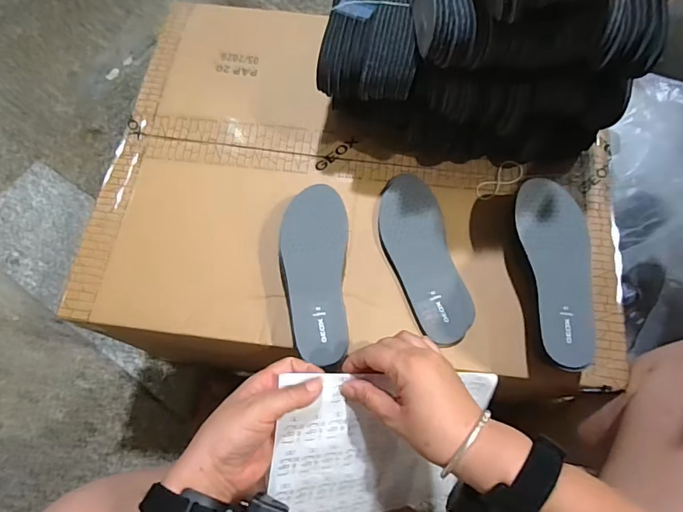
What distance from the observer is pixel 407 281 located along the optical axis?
1.604ft

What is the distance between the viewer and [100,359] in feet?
2.61

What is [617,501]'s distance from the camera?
27.2 centimetres

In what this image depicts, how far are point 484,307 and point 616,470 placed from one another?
0.19m

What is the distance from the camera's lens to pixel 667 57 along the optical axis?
1.07 metres

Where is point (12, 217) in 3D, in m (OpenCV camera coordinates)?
(-0.662, -0.077, 0.895)

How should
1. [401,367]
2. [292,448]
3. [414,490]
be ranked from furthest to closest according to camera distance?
[414,490]
[292,448]
[401,367]

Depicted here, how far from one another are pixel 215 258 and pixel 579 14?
42.1 centimetres

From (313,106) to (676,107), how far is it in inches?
23.87

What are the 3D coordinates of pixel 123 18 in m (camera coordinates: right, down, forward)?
(-0.538, -0.588, 1.100)

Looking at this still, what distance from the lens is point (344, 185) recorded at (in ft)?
1.79

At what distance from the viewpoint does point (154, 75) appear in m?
0.59

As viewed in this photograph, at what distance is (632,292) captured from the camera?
2.274 ft

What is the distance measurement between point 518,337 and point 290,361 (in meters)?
0.25

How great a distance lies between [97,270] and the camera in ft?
1.62

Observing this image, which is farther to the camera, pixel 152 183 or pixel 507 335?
pixel 152 183

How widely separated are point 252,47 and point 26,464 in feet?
2.50

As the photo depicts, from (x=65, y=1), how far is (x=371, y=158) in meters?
1.06

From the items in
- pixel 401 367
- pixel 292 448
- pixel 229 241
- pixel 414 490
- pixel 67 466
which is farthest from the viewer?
pixel 67 466

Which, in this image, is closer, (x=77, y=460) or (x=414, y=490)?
(x=414, y=490)

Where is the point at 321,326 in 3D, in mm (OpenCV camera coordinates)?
(-19, 69, 438)

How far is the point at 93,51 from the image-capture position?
1.05 m

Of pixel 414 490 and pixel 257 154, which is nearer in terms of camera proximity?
pixel 414 490
